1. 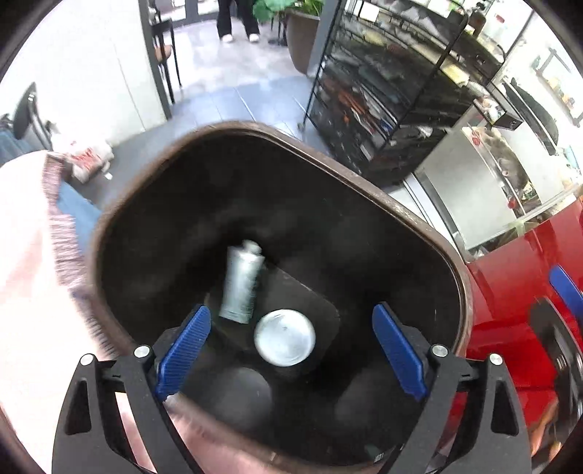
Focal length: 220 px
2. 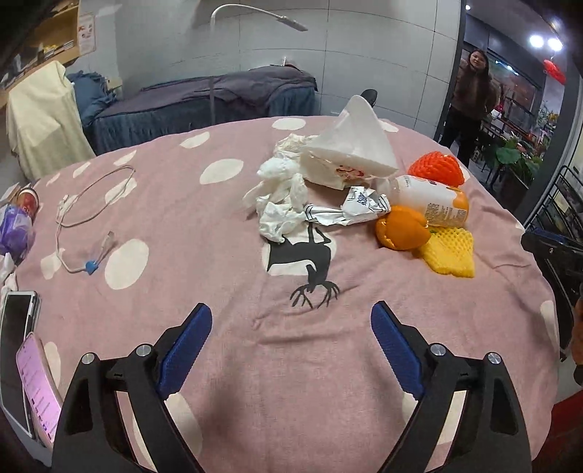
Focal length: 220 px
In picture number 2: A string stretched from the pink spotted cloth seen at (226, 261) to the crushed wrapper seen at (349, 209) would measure 0.129 meters.
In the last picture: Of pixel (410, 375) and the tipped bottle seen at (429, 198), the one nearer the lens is pixel (410, 375).
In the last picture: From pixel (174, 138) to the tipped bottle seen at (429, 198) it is 0.530 meters.
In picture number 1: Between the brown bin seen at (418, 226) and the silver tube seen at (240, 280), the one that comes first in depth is the brown bin.
